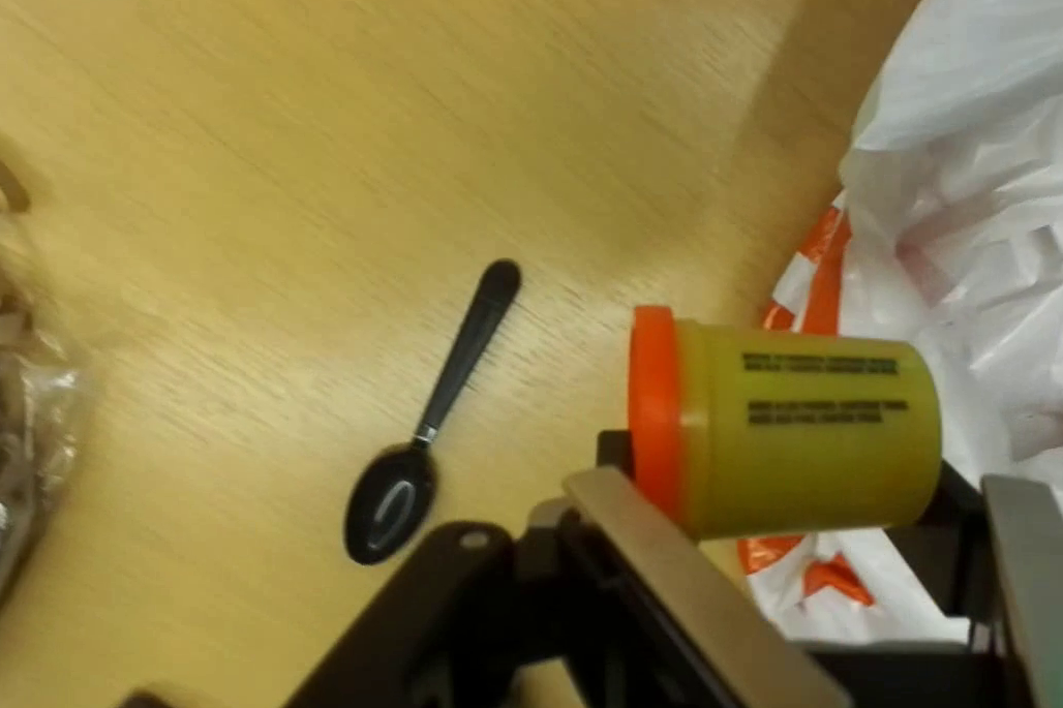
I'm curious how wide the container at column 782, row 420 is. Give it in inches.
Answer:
1.5 inches.
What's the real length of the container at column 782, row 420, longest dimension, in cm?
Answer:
5.8 centimetres.
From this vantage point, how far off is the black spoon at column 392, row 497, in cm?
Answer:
34.6 centimetres.
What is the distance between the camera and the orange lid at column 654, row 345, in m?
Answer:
0.138 metres.
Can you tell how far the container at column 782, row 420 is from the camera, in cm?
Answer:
13.2 centimetres.
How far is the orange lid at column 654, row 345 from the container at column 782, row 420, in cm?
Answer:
2.6 centimetres.
